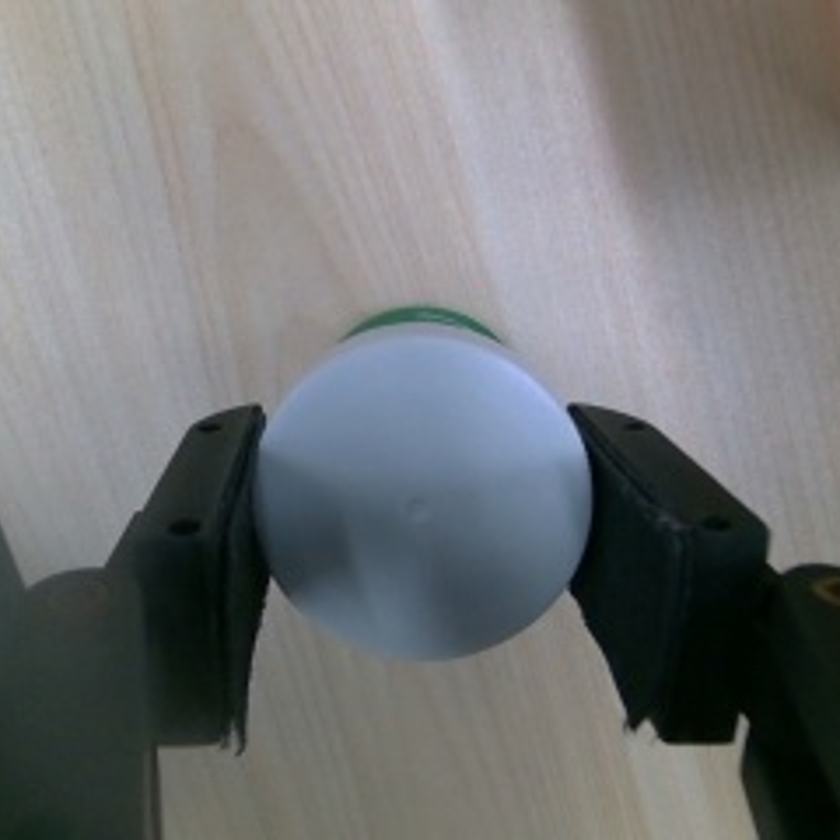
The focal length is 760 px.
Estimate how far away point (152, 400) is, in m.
0.149
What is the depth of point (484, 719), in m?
0.157
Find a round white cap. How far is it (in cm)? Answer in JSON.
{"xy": [421, 481], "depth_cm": 8.6}
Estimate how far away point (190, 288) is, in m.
0.144
